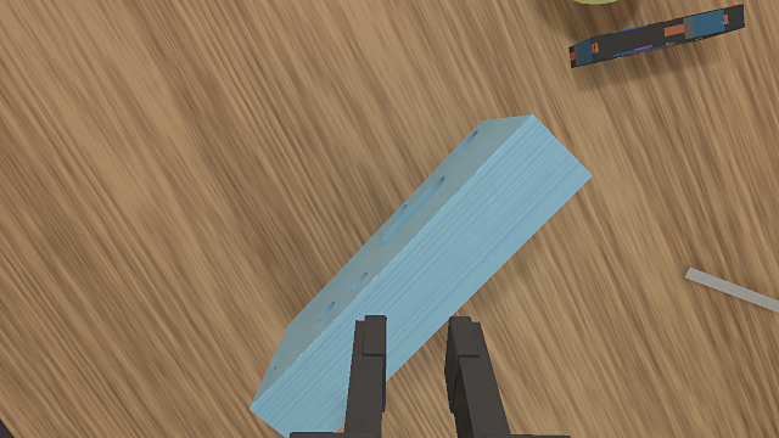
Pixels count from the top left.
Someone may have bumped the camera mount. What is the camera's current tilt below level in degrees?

79

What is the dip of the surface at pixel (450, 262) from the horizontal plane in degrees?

0

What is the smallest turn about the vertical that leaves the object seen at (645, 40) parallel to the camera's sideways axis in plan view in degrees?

12

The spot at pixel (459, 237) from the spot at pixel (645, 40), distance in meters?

0.171

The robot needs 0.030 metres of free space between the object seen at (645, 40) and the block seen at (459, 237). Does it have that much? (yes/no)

Yes.

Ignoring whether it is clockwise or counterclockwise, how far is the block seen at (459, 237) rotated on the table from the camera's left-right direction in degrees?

47

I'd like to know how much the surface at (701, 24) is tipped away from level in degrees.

0

